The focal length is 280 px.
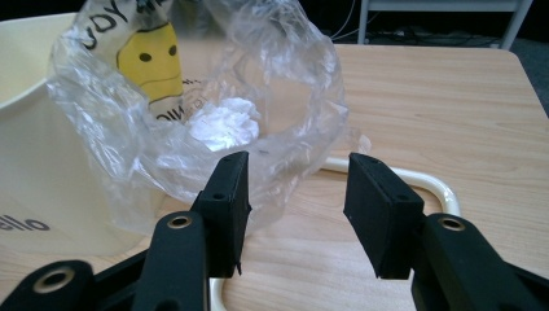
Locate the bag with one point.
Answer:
(196, 97)

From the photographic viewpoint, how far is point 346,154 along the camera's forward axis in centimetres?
28.0

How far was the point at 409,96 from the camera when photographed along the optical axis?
33.7 cm

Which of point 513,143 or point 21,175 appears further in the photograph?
point 513,143

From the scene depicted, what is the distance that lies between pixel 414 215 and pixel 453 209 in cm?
17.7

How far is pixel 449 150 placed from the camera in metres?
0.27

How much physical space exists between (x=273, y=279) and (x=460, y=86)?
0.32 m

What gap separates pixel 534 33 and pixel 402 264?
2272 millimetres

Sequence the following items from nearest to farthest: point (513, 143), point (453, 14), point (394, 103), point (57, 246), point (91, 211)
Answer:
1. point (91, 211)
2. point (57, 246)
3. point (513, 143)
4. point (394, 103)
5. point (453, 14)

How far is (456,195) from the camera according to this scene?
23.4cm

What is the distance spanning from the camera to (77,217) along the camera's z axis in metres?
0.20

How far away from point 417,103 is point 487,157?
9.8cm

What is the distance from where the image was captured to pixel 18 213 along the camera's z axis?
0.621ft

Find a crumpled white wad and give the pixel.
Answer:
(223,123)

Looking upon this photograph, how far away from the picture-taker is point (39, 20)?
0.25m

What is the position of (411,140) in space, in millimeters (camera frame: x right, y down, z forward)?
(139, -15, 285)

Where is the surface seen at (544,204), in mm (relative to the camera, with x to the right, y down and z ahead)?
(211, 38, 219)

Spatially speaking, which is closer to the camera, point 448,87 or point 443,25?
point 448,87

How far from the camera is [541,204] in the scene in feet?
0.72
